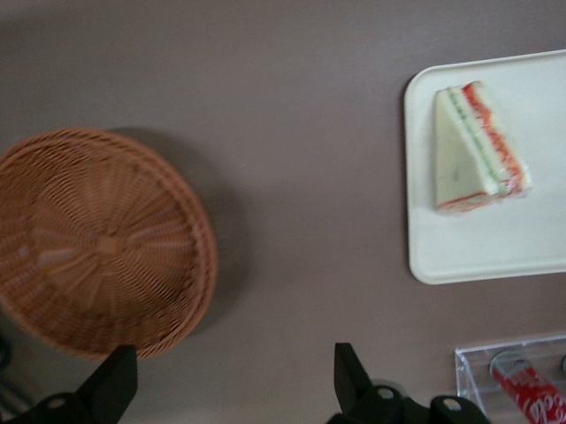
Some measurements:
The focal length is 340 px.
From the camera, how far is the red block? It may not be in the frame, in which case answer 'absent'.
absent

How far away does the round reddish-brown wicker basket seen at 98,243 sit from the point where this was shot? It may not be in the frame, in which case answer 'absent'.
It's 17.8 in away.

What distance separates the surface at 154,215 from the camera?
Approximately 17.2 in.

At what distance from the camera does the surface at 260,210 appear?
17.4 in from the camera.

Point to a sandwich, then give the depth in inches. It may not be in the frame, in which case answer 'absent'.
478,150, 13.7 in

